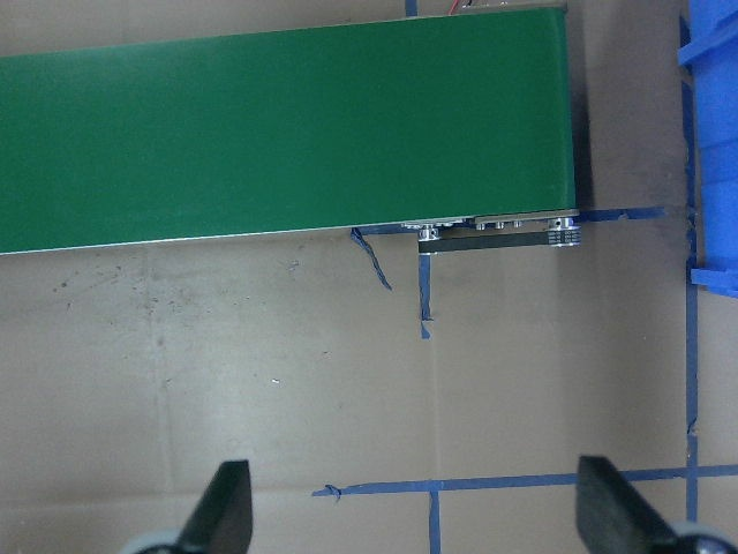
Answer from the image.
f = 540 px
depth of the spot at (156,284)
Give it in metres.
Maybe 0.490 m.

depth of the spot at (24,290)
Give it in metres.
Maybe 0.492 m.

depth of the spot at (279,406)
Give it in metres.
Maybe 0.496 m.

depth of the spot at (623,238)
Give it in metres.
Maybe 0.480 m.

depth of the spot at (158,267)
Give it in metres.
Maybe 0.489 m.

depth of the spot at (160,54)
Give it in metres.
Maybe 0.408 m.

